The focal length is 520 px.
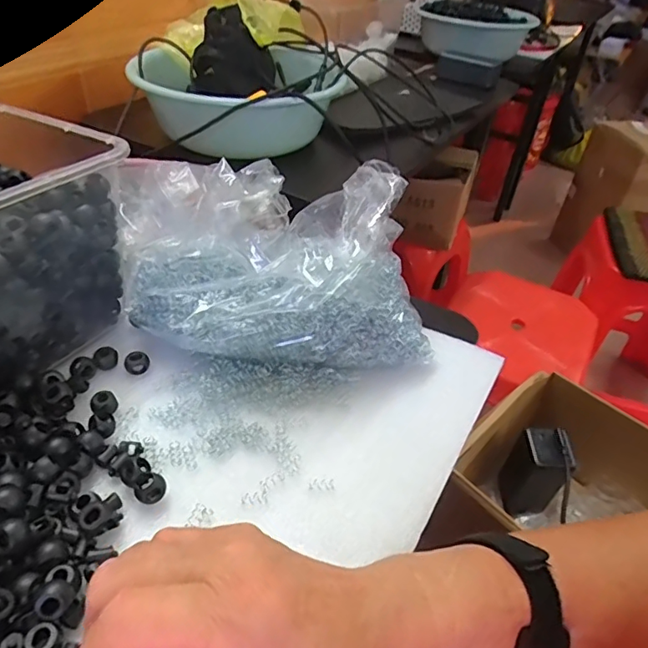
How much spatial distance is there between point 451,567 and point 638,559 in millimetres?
117

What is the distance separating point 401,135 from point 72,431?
61.6 centimetres

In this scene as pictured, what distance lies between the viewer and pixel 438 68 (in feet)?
3.609

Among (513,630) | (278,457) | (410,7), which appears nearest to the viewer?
(513,630)

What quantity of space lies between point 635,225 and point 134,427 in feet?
3.853

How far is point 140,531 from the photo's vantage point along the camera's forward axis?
0.977ft

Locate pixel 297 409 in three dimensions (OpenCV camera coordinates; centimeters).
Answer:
(-1.9, 6.1, 37.0)

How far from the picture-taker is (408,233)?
107.3 cm

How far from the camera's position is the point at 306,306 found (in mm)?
363

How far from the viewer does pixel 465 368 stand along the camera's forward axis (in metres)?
0.417

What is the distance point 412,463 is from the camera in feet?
1.150

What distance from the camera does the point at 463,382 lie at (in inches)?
15.94

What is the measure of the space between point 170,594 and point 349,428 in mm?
200

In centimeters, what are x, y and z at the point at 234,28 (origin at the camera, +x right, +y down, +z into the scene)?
(-12.9, -42.5, 74.9)

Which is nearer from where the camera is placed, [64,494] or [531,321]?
[64,494]

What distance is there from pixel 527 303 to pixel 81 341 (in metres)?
0.797

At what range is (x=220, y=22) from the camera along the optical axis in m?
0.750

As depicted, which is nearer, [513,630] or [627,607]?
[513,630]

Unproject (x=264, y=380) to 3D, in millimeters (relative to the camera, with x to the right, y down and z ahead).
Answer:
(-44, 41, 383)

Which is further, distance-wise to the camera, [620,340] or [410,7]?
[620,340]

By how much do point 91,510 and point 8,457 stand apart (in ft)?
0.200

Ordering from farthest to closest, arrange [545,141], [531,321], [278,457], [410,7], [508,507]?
[545,141] → [410,7] → [531,321] → [508,507] → [278,457]

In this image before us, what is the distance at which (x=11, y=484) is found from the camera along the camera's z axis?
11.18 inches
